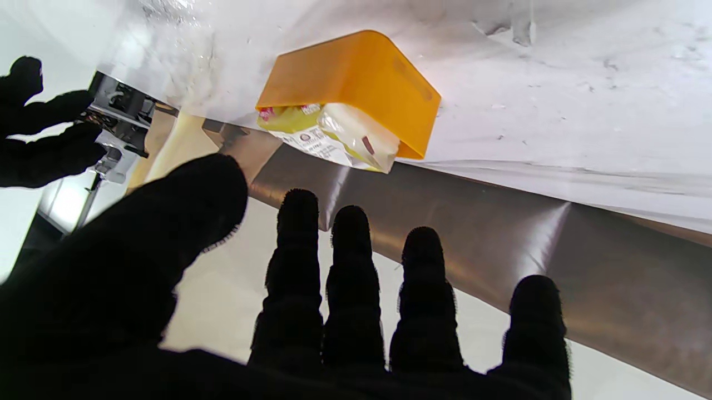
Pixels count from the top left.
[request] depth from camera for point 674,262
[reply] Depth: 40.1 cm.
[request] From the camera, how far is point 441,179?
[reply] Looks like 56.0 cm.
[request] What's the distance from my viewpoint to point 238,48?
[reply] About 33.8 cm from the camera.
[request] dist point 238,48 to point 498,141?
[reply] It comes to 30.7 cm.
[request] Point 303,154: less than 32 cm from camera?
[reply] no
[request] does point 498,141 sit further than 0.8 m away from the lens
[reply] no
